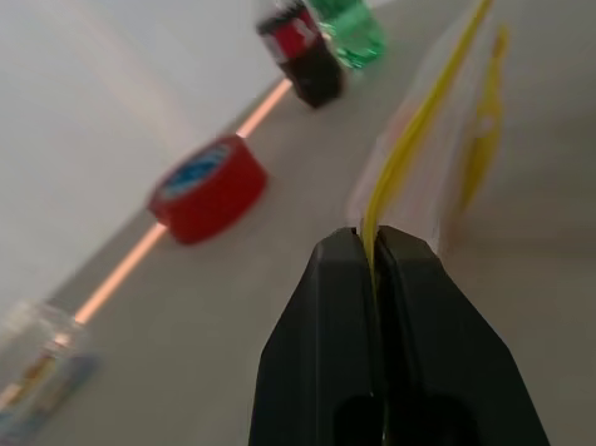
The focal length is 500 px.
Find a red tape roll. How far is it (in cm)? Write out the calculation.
Position in the image: (213, 186)
Edges: (162, 223), (255, 159)
Apparent span = √((255 - 162)² + (223 - 159)²) = 113 px
Real span ≈ 10.3 cm
Distance from the camera = focal length × real span / apparent span = 500 × 10.3 / 113 = 45.6 cm
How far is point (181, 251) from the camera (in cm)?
46.7
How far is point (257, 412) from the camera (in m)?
0.061
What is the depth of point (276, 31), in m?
0.541
